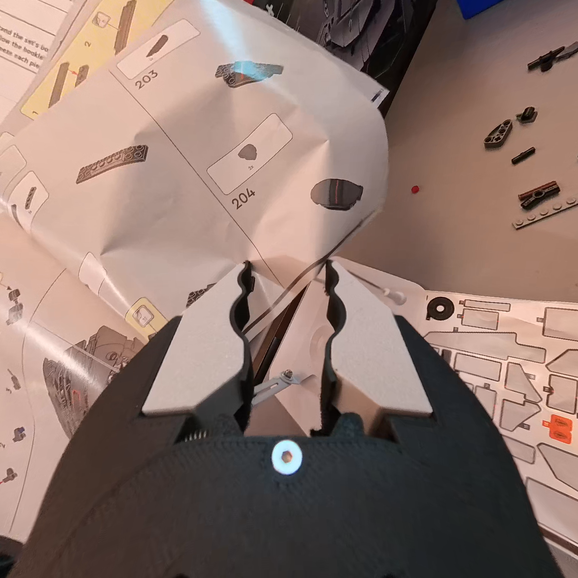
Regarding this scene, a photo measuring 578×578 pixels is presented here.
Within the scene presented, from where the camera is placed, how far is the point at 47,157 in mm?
141

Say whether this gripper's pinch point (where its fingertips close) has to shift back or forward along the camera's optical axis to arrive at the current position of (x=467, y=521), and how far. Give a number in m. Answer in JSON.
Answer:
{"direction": "back", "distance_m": 0.111}

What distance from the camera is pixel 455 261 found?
0.801 ft

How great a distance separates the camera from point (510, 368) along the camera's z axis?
7.65 inches

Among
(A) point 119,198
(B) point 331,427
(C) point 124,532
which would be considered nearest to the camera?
(C) point 124,532

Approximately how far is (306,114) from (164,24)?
10.7 cm

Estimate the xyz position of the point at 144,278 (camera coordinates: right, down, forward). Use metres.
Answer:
(-0.084, -0.006, 0.140)

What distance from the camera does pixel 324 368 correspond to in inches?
3.34

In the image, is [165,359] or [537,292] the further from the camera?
[537,292]

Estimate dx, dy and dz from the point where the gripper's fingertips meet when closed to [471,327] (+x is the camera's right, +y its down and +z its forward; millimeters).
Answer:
(165, 50, 67)

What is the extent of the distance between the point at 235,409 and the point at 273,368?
0.321 m

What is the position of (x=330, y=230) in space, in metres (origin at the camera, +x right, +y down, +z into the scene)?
(0.025, -0.034, 0.142)

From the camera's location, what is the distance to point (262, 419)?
37.7 cm

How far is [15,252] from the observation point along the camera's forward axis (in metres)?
0.162

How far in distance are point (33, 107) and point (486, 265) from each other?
35.7 cm

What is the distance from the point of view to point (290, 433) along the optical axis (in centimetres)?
33.3

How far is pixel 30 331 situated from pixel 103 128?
0.133 m

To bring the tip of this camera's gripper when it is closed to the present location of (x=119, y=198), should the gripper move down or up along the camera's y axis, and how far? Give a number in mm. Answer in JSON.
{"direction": "up", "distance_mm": 35}

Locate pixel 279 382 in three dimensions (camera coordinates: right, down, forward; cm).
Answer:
(-1.2, 12.1, 31.6)

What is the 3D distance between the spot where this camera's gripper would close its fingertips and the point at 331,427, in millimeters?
226

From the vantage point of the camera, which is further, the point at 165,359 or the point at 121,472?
the point at 165,359

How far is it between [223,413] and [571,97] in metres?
0.363

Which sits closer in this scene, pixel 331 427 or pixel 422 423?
pixel 422 423

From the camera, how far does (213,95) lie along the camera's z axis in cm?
13.9

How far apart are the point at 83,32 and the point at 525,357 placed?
1.246 feet

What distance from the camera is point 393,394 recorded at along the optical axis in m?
0.065

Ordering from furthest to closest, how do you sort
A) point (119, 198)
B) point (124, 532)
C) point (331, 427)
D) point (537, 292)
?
point (331, 427)
point (537, 292)
point (119, 198)
point (124, 532)
